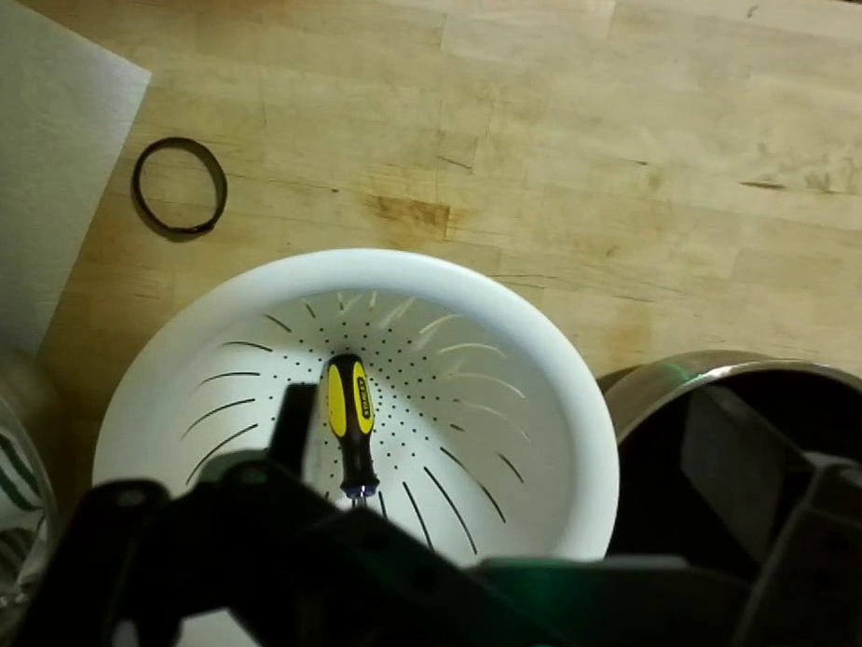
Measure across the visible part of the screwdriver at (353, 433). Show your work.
Actual size: about 9.5 cm
Opposite edges: (336, 356), (368, 497)
Size in pixels = sqrt((368 - 336)^2 + (497 - 356)^2) = 145 px
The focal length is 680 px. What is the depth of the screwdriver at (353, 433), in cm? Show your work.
Depth = focal length * actual size / size in pixels = 680 * 9.5 / 145 = 44.6 cm
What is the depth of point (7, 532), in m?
0.439
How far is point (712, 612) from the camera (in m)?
0.087
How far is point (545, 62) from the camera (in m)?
0.429
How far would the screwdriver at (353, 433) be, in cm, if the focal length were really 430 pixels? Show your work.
Depth = focal length * actual size / size in pixels = 430 * 9.5 / 145 = 28.2 cm
